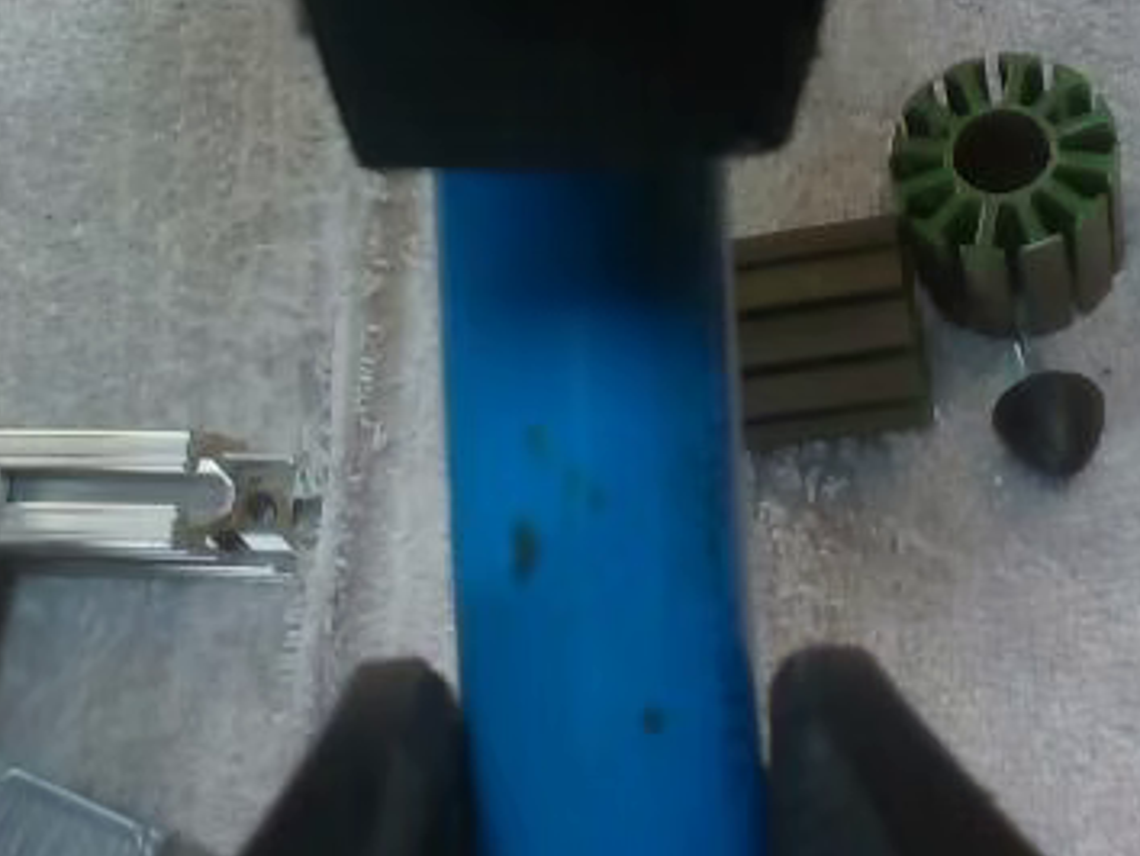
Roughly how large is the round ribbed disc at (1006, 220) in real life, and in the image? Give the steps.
Real span ≈ 5.2 cm
Edge pixels: (1001, 56), (1010, 332)
Span in the image = sqrt((1010 - 1001)^2 + (332 - 56)^2) = 276 px
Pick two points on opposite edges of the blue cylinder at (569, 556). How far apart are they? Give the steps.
Real span ≈ 1.4 cm
Edge pixels: (456, 564), (739, 545)
Span in the image = sqrt((739 - 456)^2 + (564 - 545)^2) = 284 px
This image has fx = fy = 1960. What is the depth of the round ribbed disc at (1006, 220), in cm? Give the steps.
Distance = focal length * real span / span in the image = 1960 * 5.2 / 276 = 36.9 cm
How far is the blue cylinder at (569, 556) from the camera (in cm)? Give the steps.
Distance = focal length * real span / span in the image = 1960 * 1.4 / 284 = 9.7 cm
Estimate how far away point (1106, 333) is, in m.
0.370
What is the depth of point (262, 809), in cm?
37.9
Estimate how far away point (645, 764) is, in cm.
9.4
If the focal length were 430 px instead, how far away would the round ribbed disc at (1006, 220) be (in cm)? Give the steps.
Distance = focal length * real span / span in the image = 430 * 5.2 / 276 = 8.1 cm
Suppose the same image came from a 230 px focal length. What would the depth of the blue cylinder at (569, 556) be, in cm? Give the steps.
Distance = focal length * real span / span in the image = 230 * 1.4 / 284 = 1.1 cm
